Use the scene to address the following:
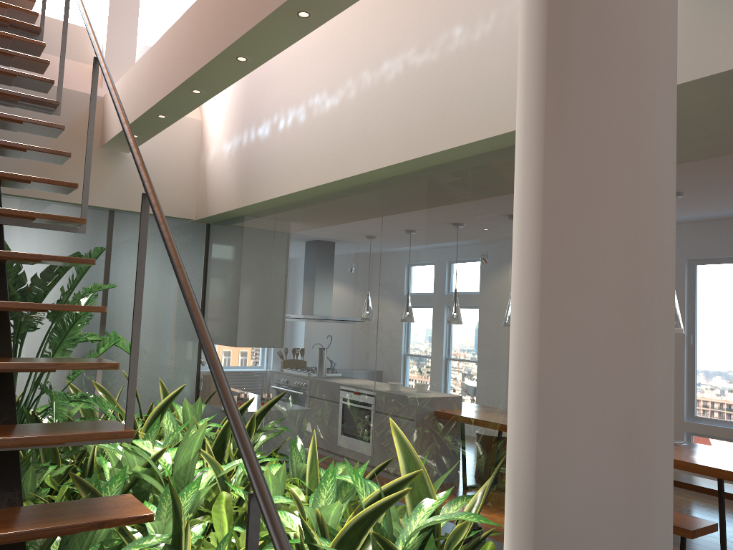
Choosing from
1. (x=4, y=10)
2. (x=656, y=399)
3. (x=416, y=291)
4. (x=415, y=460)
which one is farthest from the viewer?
(x=4, y=10)

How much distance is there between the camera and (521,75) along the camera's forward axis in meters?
1.38

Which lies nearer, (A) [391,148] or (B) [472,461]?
(B) [472,461]

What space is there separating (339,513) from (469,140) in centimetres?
154

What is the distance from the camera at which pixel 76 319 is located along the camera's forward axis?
3258mm

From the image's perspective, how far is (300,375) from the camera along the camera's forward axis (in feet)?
12.7

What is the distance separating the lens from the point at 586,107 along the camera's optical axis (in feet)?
4.05

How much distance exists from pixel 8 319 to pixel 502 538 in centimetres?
197

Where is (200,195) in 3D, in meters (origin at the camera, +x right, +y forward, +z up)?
(-1.32, 5.06, 0.63)

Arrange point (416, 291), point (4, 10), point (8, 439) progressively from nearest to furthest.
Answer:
point (8, 439) → point (416, 291) → point (4, 10)

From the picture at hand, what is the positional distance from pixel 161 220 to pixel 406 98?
165 cm

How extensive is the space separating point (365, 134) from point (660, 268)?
7.31 ft

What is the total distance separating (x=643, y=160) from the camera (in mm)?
1219

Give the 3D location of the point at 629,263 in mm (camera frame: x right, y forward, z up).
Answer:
(496, 1196, 22)

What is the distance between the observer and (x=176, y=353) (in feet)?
16.7

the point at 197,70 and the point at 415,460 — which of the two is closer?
the point at 415,460

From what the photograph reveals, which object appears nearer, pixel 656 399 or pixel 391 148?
pixel 656 399

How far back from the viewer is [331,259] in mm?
3690

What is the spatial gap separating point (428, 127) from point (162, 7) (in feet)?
15.6

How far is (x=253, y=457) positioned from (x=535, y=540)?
56 centimetres

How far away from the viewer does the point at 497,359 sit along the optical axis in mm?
2611

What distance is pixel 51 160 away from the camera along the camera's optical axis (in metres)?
2.83

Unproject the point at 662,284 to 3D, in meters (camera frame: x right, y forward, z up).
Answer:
(0.57, 1.23, -0.02)
